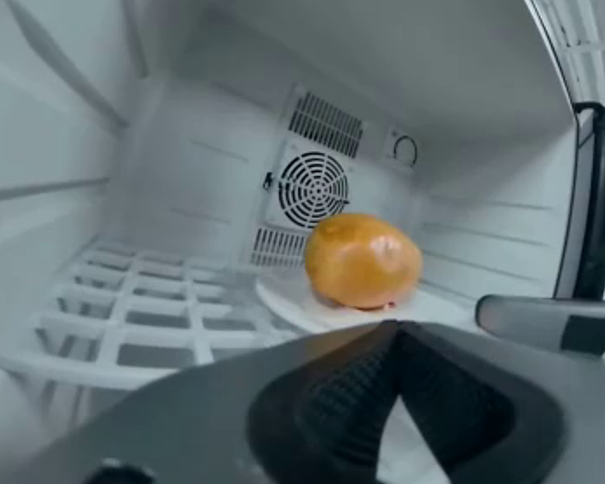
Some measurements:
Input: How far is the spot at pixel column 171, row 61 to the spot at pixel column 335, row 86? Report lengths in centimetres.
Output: 16.7 centimetres
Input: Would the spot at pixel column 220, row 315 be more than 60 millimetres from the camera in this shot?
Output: yep
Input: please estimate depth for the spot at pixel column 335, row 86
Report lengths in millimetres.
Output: 264 millimetres
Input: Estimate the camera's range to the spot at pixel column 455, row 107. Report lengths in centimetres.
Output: 23.3 centimetres
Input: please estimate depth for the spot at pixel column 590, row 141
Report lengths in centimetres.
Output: 15.6 centimetres
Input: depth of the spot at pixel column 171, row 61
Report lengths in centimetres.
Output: 20.0 centimetres
